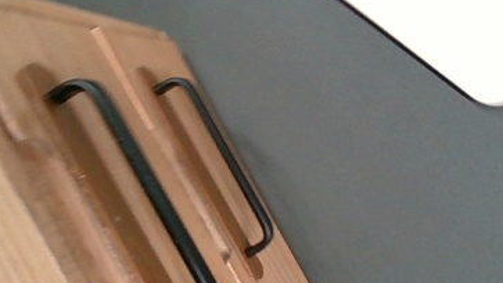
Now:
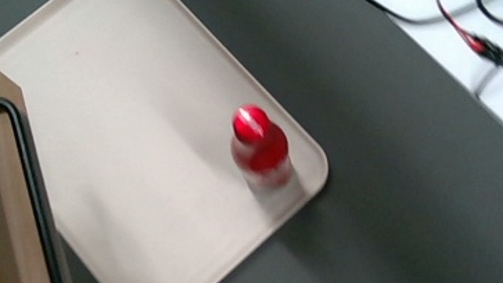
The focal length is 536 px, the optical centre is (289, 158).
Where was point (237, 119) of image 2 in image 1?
out of view
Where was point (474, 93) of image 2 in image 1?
out of view
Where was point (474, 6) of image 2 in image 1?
out of view
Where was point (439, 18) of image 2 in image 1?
out of view
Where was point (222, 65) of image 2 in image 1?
out of view
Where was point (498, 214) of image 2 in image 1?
out of view
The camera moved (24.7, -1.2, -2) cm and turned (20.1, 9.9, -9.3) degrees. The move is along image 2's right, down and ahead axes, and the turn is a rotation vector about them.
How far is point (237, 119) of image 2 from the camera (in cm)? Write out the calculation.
Match in image 1: out of view, so can't triangulate
Depth ≈ 41.8 cm
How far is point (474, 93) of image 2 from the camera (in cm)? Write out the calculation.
Match in image 1: out of view, so can't triangulate
Depth ≈ 60.8 cm
